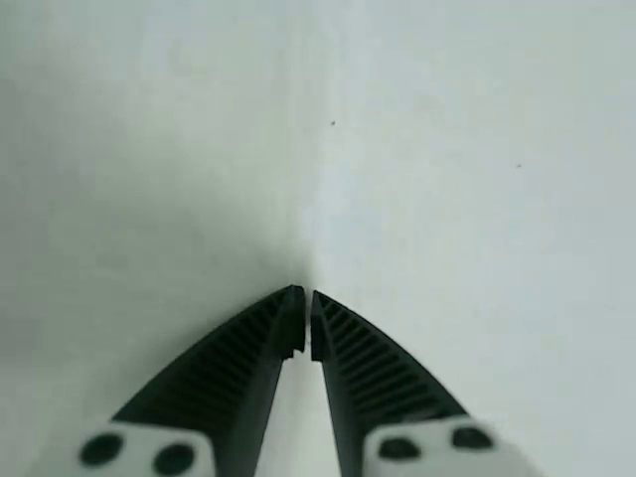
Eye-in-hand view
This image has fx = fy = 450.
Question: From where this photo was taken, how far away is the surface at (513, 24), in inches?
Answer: 5 inches

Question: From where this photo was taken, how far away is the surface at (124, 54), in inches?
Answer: 4 inches

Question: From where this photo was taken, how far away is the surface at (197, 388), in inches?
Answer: 4 inches

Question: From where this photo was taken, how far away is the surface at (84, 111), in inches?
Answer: 4 inches

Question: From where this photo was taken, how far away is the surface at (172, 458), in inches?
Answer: 3 inches

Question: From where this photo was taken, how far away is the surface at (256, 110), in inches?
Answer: 4 inches

